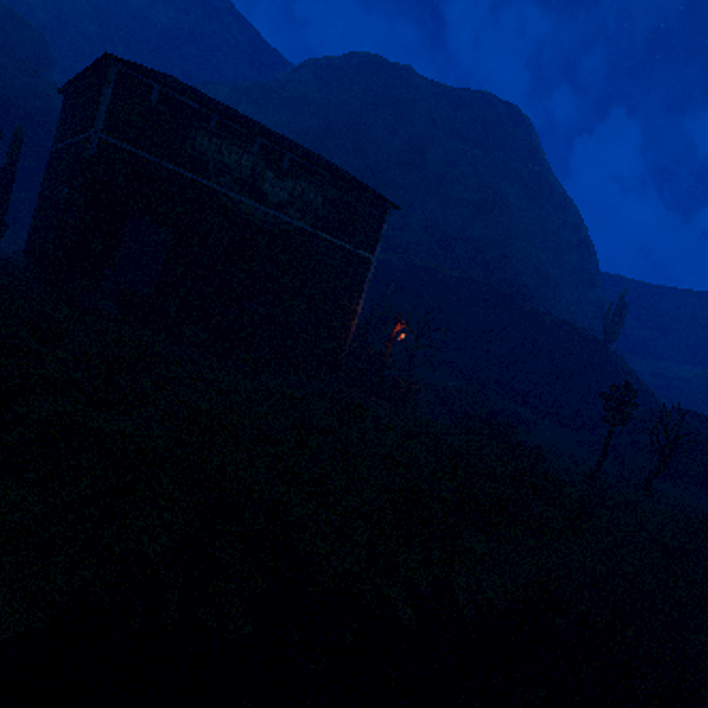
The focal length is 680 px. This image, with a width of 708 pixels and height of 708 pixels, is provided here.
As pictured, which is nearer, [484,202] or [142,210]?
[142,210]

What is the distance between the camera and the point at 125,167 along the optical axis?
2283 centimetres

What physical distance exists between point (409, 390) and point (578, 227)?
47.7 meters

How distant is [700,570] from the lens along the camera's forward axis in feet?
54.0

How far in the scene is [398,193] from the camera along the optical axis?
57.9 m

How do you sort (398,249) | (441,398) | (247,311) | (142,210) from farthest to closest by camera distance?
(398,249) > (441,398) > (247,311) > (142,210)

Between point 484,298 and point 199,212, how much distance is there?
25023 millimetres

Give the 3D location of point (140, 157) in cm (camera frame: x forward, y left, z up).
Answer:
(2298, 623, 576)

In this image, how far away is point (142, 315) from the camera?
821 inches

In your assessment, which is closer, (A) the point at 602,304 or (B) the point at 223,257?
(B) the point at 223,257

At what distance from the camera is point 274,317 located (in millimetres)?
23854

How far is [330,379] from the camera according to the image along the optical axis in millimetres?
26515

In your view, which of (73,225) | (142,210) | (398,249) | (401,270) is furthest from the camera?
(398,249)

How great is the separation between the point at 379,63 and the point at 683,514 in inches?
2501

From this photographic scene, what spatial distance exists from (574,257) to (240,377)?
53.5 m

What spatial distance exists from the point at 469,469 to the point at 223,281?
11.9 metres

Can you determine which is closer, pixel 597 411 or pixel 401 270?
pixel 597 411

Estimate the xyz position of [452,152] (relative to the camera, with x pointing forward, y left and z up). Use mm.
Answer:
(61601, -8869, 17089)

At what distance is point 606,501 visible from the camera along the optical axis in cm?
1817

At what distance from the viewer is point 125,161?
22819 mm

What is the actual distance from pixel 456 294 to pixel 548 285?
656 inches

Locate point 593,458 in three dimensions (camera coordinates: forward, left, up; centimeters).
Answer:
(3192, -1177, -508)

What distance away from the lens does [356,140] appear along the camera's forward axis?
61.0 meters
